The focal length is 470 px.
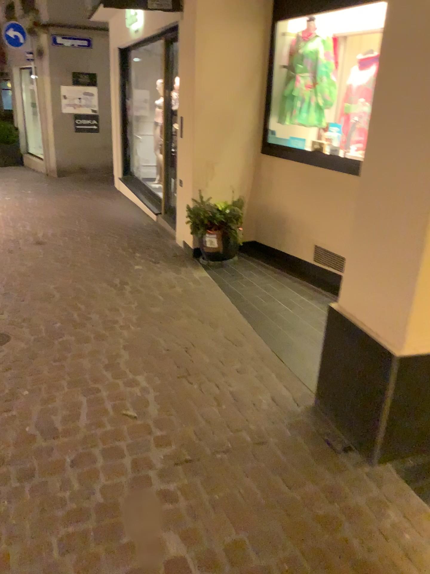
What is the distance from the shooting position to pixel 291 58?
4195 mm

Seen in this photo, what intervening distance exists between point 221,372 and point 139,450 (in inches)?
30.1

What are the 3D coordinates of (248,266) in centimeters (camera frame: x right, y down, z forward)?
(33, -13, 452)

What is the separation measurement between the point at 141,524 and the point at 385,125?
65.6 inches

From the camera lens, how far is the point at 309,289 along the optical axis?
3920mm

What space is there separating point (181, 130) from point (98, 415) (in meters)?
3.06

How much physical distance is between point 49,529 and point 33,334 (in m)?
1.71

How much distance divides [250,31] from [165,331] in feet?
9.53

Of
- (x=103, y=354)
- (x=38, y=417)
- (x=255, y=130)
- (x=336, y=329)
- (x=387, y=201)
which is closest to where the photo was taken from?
(x=387, y=201)

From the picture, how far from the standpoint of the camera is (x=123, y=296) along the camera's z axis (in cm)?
380

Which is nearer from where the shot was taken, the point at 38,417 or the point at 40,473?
the point at 40,473

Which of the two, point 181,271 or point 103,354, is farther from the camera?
point 181,271

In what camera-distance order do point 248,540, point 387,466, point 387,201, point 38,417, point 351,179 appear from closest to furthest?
point 248,540 → point 387,201 → point 387,466 → point 38,417 → point 351,179

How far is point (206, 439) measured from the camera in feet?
6.87

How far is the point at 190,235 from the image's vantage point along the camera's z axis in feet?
15.3

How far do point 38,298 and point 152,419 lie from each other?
6.35ft

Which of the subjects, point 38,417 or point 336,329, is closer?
point 336,329

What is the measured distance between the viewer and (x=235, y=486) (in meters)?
1.81

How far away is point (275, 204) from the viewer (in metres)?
4.66

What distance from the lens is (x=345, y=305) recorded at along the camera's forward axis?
6.68 feet

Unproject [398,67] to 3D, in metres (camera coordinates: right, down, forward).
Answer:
(0.64, -0.74, 1.65)

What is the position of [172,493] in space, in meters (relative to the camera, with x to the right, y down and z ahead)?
(-0.16, 0.80, 1.78)

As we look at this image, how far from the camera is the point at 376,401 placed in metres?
1.86
